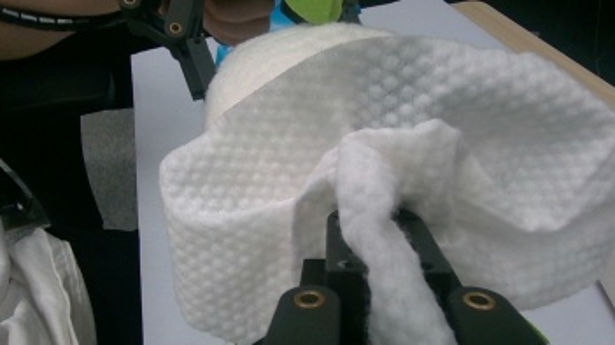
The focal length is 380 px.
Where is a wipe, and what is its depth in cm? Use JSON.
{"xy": [442, 128], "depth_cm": 8.9}
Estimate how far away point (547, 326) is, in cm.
27.2
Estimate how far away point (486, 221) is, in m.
0.100
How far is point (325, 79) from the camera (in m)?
0.093
